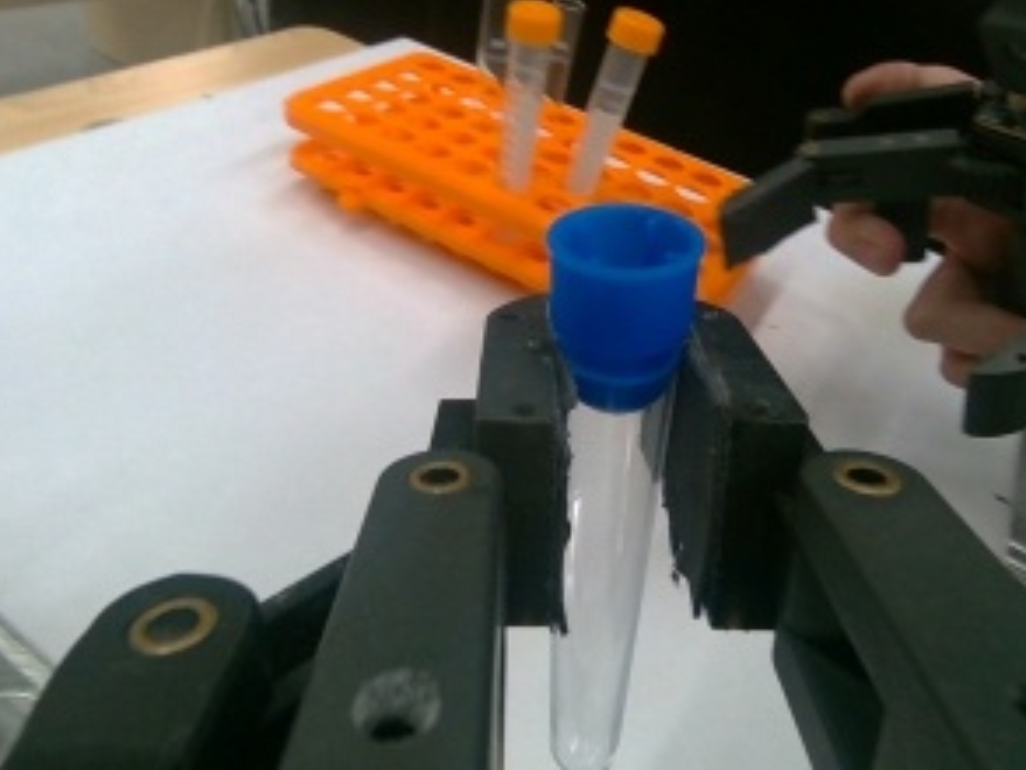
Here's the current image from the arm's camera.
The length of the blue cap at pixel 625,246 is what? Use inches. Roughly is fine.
It's about 1 in long.
